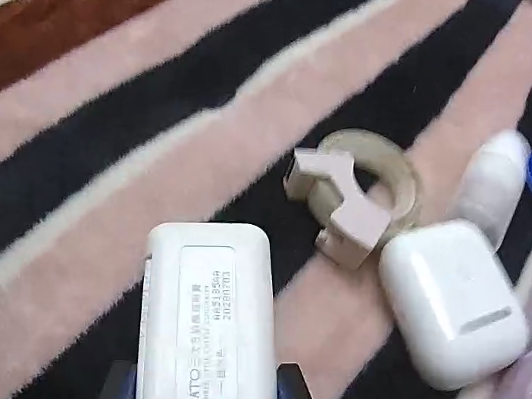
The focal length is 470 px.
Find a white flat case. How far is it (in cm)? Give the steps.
Location: (205, 385)
Edge pixels: (136, 380), (276, 380)
Size in pixels = 276 − 136 = 140 px
Physical size ≈ 3.4 cm
Depth = focal length × physical size / size in pixels = 470 × 3.4 / 140 = 11.4 cm
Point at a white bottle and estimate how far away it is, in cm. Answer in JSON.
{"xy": [492, 181], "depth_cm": 14.5}
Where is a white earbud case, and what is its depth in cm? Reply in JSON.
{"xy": [450, 302], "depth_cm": 12.3}
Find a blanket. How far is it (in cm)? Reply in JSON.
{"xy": [64, 60], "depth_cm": 18.7}
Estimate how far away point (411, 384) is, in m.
0.13
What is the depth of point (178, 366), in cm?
11.1
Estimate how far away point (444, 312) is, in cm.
12.2
